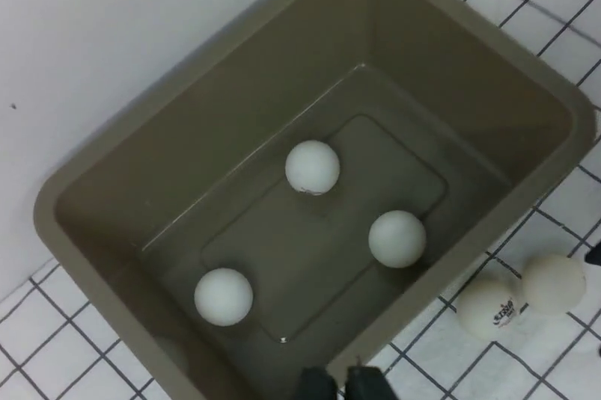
how wide the ball at pixel (221, 293) is?
a: 39 mm
b: 61 mm
-> a
